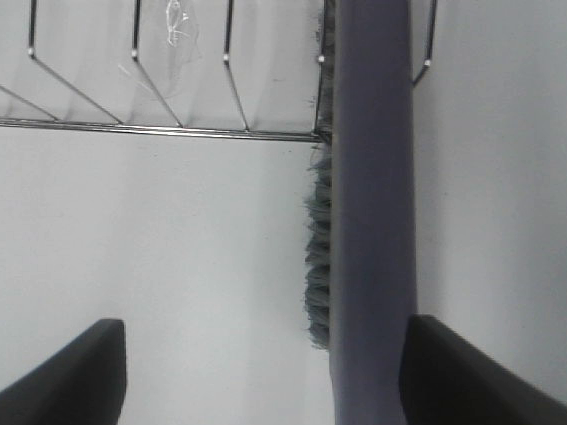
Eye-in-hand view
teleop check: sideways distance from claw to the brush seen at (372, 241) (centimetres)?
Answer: Right by 4.5 centimetres
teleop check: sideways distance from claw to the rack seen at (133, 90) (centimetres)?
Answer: Left by 7.7 centimetres
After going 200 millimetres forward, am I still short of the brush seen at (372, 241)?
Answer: No
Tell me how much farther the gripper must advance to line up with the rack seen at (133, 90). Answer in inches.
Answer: Approx. 9.0 inches
